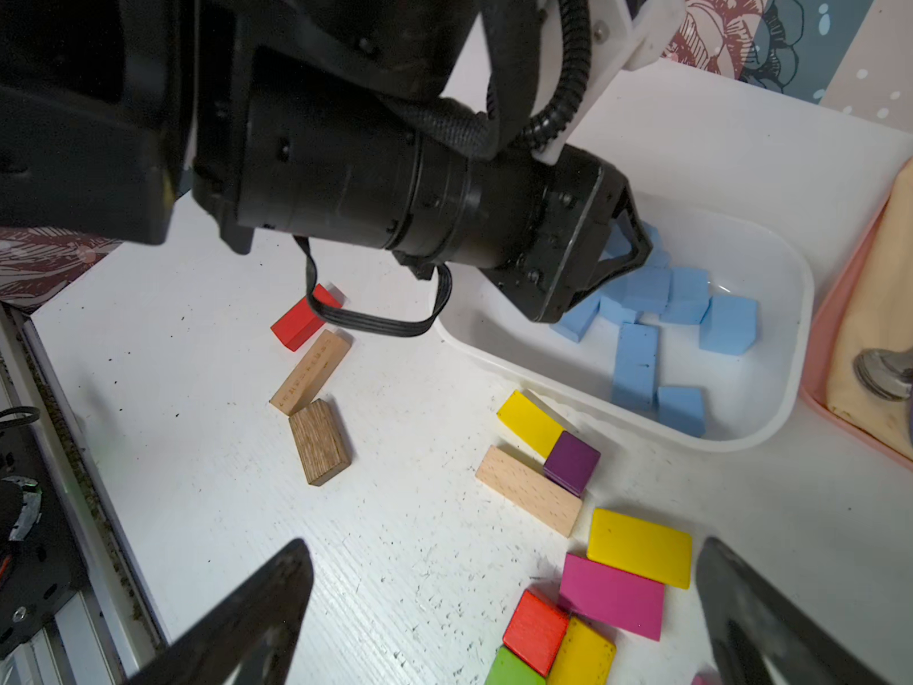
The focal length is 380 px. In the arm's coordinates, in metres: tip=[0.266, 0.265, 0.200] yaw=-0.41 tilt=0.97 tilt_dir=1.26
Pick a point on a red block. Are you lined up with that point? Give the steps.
Red block: pixel (539, 621)
Where the gripper would land if lowered vertically: (544, 564)
Error right in the picture: about -0.002 m
Error up in the picture: about -0.027 m
Picture right, in the arm's axes = (cos(yaw), sin(yaw)) = (cos(-0.41), sin(-0.41)) = (0.917, -0.399)
Picture up, in the arm's axes = (-sin(yaw), cos(yaw)) = (0.399, 0.917)
Move = error right * picture right + error up * picture up = -0.002 * (0.917, -0.399) + (-0.027) * (0.399, 0.917) = (-0.013, -0.024) m
Goal = tip + move = (0.266, 0.265) + (-0.013, -0.024) = (0.253, 0.241) m
Length of the move = sqrt((-0.013)^2 + (-0.024)^2) = 0.027 m
Lined up (within 0.02 m)? 0.027 >= 0.02, so no
